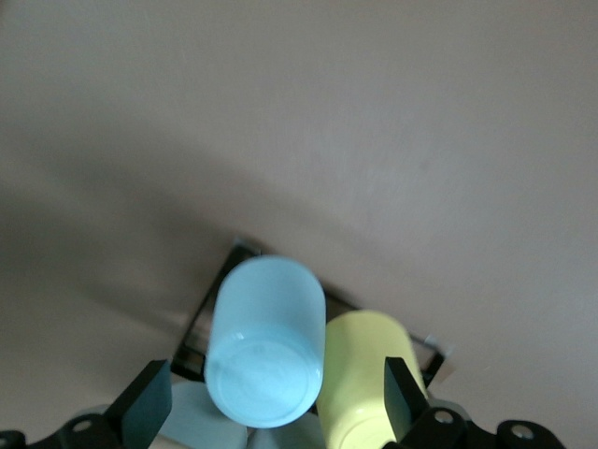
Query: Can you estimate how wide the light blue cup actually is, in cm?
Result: 6.2 centimeters
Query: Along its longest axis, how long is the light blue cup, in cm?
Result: 10.1 centimeters
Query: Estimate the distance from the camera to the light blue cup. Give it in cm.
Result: 18.1 centimeters
